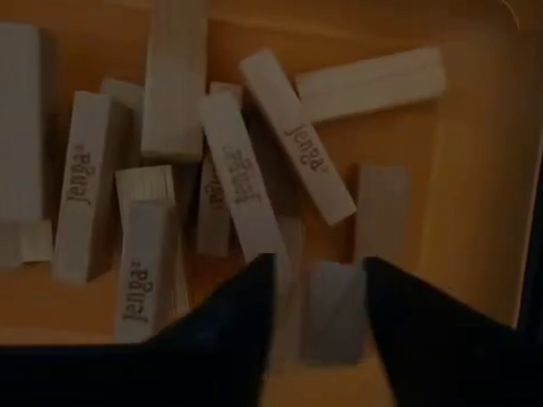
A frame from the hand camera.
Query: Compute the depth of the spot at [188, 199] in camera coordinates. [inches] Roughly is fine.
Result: ~6 inches
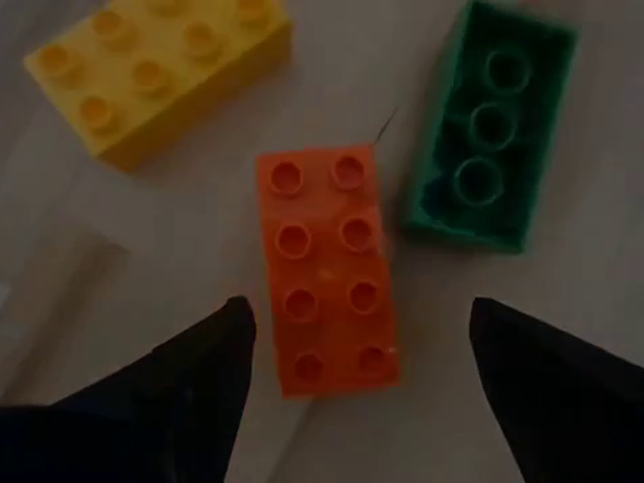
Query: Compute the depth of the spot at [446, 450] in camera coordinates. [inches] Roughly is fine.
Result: ~5 inches
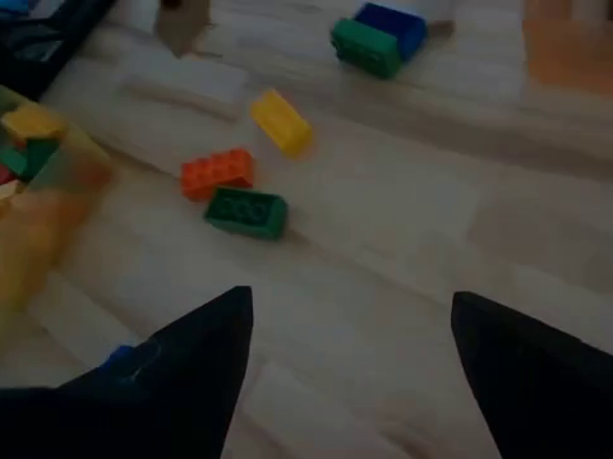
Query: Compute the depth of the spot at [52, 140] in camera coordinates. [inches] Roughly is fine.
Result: ~17 inches
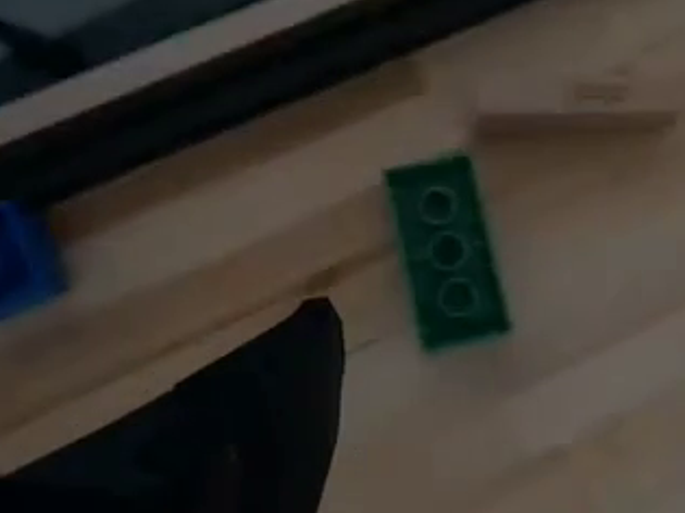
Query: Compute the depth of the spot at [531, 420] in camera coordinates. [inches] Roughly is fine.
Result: ~10 inches
